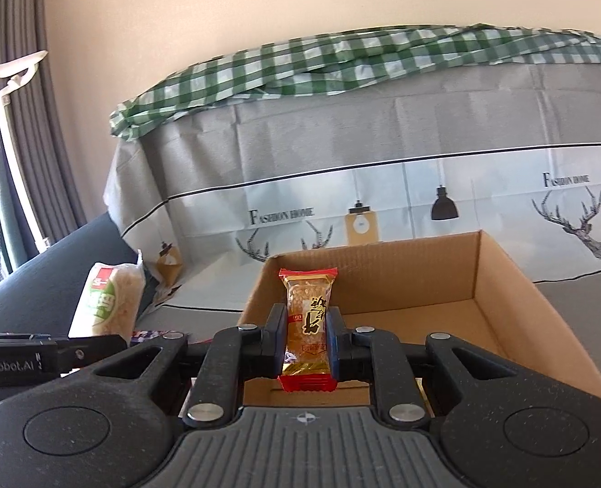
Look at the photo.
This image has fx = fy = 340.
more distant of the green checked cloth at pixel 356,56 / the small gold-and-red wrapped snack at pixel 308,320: the green checked cloth
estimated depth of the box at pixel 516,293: 29.9 centimeters
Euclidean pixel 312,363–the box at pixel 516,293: 28.0 centimeters
